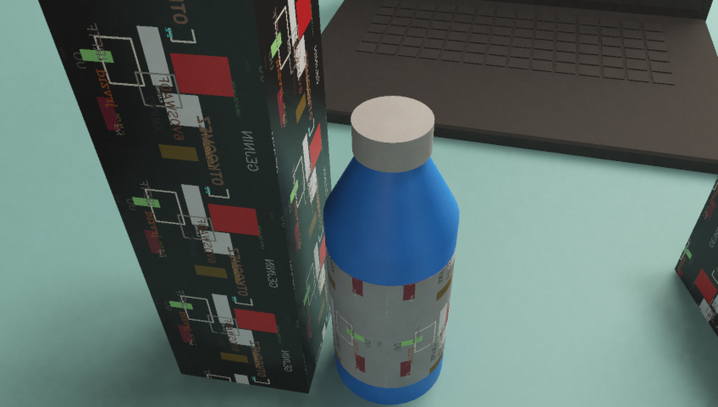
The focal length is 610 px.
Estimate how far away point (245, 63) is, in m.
0.181
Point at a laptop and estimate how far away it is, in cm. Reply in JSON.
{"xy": [538, 73], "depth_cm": 50.4}
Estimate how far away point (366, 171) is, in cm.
22.3
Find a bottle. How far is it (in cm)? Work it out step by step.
Location: (390, 254)
Endpoints: (326, 250), (455, 250)
Apparent span = 455 - 326 = 129 px
Physical span ≈ 5.2 cm
Depth = focal length * physical span / apparent span = 610 * 5.2 / 129 = 24.6 cm
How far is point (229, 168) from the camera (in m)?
0.210
